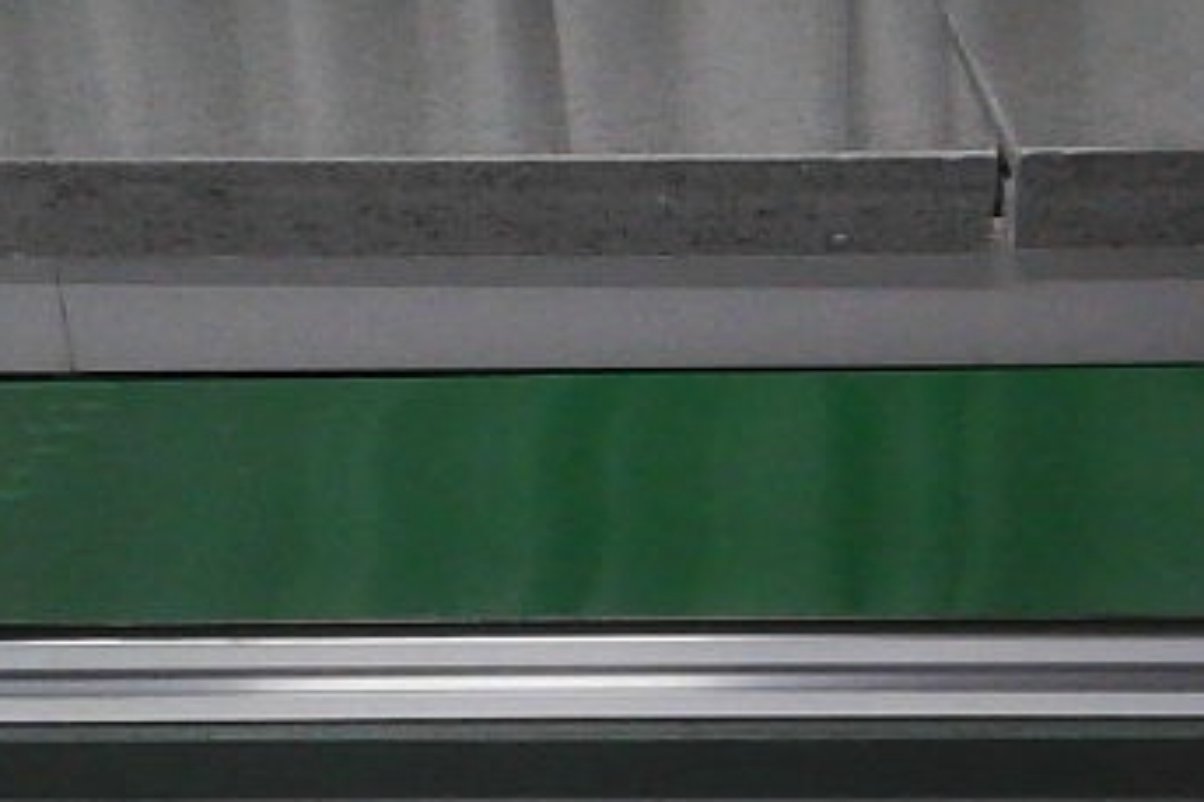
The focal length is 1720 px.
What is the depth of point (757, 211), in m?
0.648
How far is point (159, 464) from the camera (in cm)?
44.0
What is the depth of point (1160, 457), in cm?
43.1
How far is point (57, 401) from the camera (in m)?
0.485
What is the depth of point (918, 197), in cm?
63.8
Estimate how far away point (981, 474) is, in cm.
42.7
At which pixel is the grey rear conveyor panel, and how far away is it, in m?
(295, 316), 0.689 m
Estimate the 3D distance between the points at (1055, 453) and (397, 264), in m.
0.334
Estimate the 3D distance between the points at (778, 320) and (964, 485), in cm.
27.7
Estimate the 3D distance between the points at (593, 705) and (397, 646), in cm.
4.4
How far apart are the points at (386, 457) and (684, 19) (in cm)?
91.5
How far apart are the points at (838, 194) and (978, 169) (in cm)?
5.2
